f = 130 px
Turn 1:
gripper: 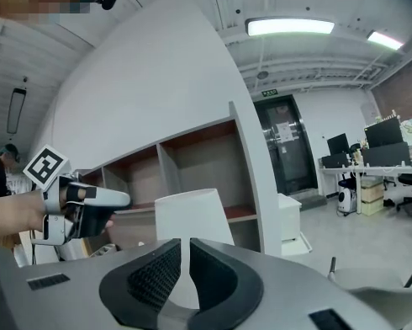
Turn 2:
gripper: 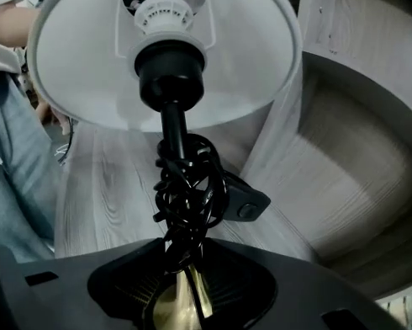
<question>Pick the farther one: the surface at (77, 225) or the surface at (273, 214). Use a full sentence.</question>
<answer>Of the pair the surface at (77, 225) and the surface at (273, 214), the one farther out is the surface at (273, 214).</answer>
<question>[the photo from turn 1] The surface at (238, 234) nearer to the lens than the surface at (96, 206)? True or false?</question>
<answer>False.</answer>
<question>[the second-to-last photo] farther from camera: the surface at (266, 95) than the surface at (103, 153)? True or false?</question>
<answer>True.</answer>
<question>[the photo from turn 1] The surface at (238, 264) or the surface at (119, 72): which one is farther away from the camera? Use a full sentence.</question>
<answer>Measured from the camera, the farther of the surface at (238, 264) and the surface at (119, 72) is the surface at (119, 72).</answer>
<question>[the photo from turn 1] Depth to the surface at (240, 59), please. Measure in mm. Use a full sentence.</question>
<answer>In camera coordinates, the surface at (240, 59) has a depth of 1812 mm.</answer>
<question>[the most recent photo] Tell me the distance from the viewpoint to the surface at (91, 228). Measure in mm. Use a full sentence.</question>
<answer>From the lens, the surface at (91, 228) is about 164 mm away.</answer>
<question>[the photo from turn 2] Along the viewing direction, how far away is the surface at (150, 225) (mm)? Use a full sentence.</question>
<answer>The picture puts the surface at (150, 225) at a depth of 208 mm.</answer>
